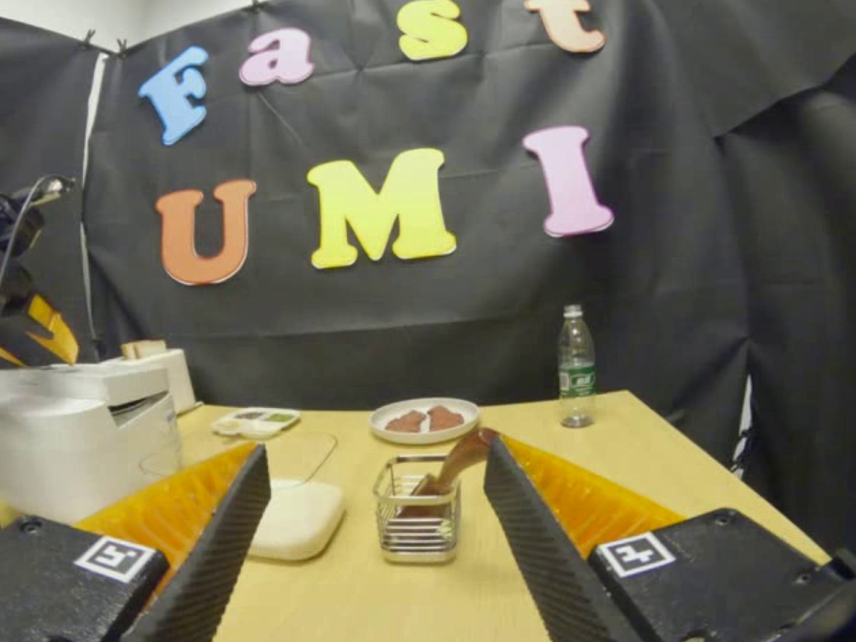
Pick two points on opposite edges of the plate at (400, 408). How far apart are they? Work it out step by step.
Physical size ~ 20.8 cm
Edges: (370, 426), (479, 416)
Apparent size = sqrt((479 - 370)**2 + (426 - 416)**2) = 109 px
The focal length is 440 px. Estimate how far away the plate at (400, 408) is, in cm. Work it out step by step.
Depth = focal length * physical size / apparent size = 440 * 20.8 / 109 = 84.0 cm
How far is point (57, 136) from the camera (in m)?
1.015
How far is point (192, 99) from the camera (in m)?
1.175
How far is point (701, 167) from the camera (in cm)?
84.2
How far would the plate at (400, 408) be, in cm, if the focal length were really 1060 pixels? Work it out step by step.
Depth = focal length * physical size / apparent size = 1060 * 20.8 / 109 = 202.3 cm
